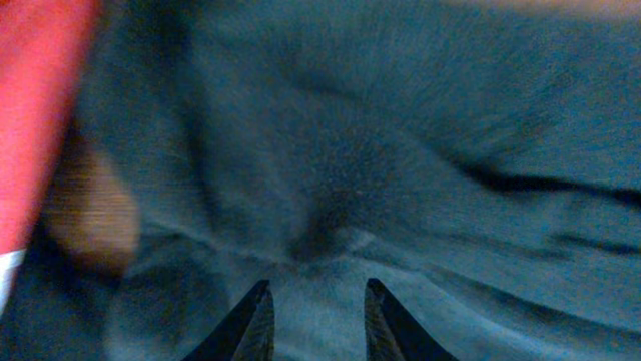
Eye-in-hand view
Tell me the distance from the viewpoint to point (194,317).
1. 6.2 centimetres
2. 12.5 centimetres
2. 12.5 centimetres
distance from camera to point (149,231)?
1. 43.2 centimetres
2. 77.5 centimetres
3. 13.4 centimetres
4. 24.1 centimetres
3. 13.4 centimetres
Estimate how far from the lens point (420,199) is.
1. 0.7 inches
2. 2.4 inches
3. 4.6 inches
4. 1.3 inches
3. 4.6 inches
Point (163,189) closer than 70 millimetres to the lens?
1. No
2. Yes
1. No
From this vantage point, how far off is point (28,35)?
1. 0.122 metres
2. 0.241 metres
1. 0.122 metres
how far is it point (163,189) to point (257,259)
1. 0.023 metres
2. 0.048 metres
2. 0.048 metres
